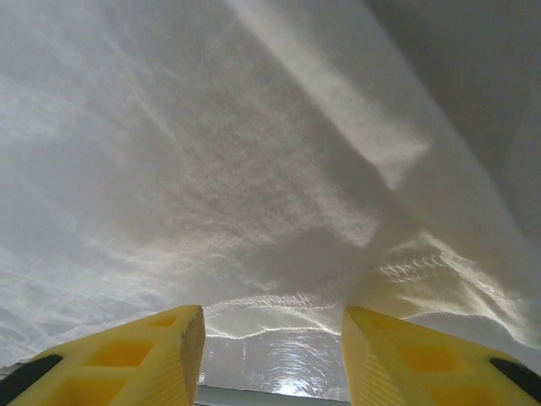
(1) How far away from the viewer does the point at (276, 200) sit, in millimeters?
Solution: Roughly 75 millimeters from the viewpoint.
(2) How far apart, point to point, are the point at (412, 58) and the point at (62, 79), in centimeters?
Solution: It comes to 6.7 centimeters.
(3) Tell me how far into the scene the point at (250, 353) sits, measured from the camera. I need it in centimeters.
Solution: Maybe 14.3 centimeters.
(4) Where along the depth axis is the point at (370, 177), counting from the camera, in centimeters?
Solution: About 6.4 centimeters from the camera.
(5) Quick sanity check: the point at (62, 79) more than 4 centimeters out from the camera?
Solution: yes
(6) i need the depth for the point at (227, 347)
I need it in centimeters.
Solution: Close to 14.7 centimeters.
